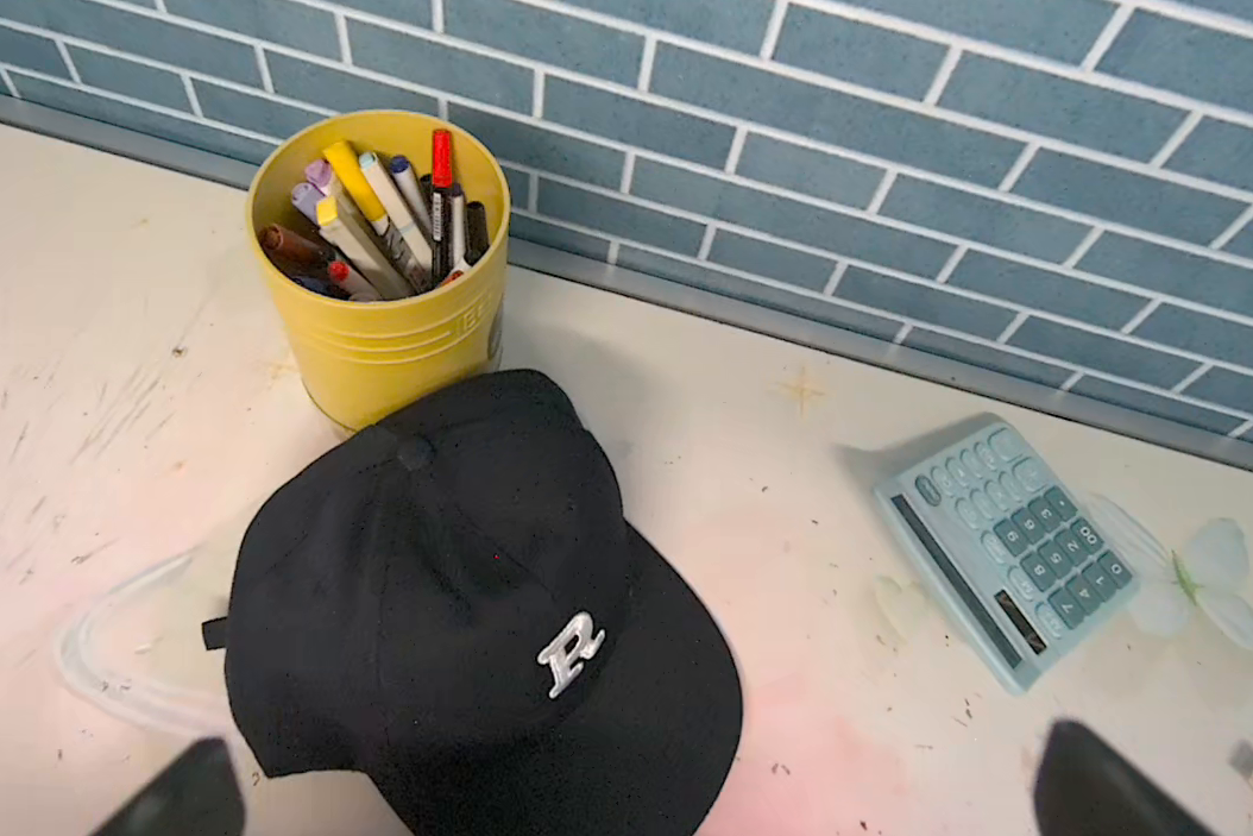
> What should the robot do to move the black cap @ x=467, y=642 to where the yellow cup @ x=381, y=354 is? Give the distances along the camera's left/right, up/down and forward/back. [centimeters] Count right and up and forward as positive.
-4.8, +10.9, +4.0
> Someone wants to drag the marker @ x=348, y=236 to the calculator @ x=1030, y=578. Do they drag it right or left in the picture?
right
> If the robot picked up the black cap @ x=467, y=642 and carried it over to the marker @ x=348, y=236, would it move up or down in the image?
up
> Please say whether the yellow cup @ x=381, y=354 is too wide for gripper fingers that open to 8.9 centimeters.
yep
